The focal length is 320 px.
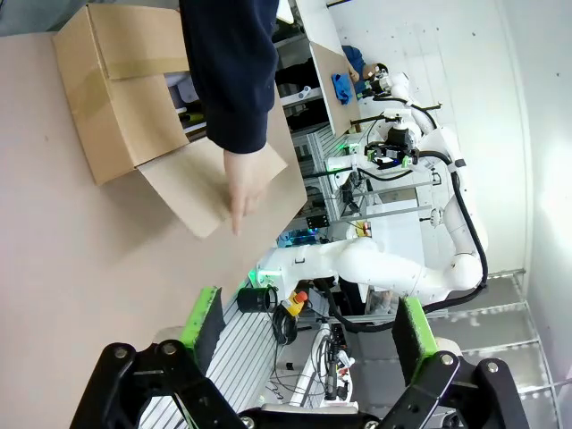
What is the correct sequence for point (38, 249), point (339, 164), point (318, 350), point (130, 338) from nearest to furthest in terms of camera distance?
point (38, 249), point (130, 338), point (318, 350), point (339, 164)

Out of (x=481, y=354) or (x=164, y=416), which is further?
(x=481, y=354)

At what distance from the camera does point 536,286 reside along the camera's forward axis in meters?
3.100

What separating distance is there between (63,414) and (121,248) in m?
0.270

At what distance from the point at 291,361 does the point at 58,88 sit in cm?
113.9

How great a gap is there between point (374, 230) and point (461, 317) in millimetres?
2401

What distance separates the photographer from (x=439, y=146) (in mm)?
835

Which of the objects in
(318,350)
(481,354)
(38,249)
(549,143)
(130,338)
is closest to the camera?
(38,249)

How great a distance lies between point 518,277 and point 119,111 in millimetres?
4834

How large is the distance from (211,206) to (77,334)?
0.280 m

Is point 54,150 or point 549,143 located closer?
point 54,150

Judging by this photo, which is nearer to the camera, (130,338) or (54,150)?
(54,150)

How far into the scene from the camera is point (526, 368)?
96.51 inches

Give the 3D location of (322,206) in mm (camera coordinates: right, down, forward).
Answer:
(246, -91, 2229)

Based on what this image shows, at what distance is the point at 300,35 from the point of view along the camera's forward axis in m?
2.617

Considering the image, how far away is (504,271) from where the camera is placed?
12.188ft

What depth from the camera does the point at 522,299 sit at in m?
3.378

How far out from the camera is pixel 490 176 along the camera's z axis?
10.788 feet

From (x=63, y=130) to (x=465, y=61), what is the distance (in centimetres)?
368.3

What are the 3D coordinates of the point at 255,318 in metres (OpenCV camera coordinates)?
(-0.104, 0.330, 1.041)

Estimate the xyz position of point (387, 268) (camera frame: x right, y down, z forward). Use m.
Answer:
(0.298, 0.146, 0.921)

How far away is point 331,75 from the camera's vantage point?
1.932 metres

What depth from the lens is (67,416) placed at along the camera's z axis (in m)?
0.306
